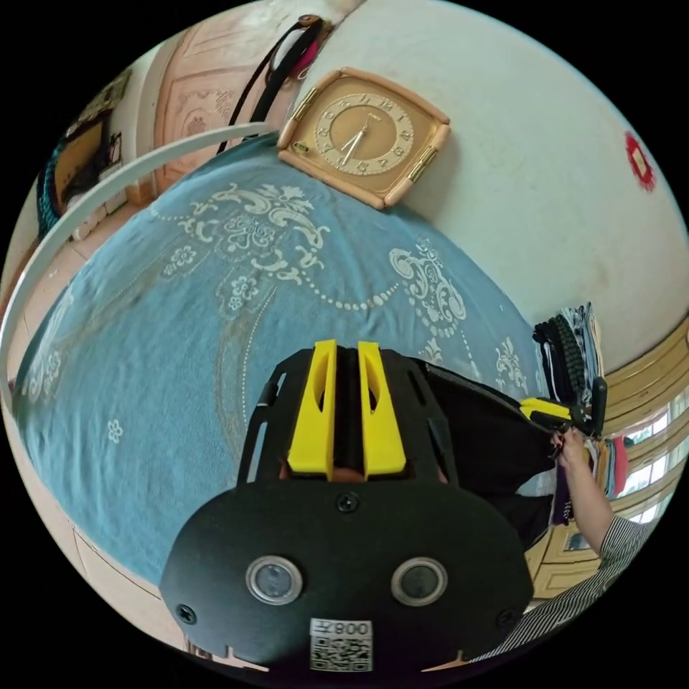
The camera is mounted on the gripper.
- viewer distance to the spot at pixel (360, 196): 484 mm
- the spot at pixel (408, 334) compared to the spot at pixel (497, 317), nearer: the spot at pixel (408, 334)
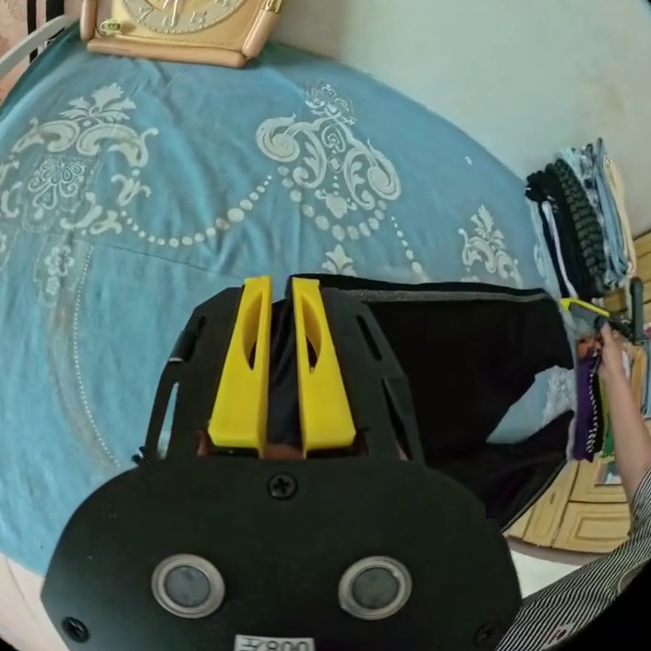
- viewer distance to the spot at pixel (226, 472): 52 mm
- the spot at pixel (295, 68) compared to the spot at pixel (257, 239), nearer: the spot at pixel (257, 239)
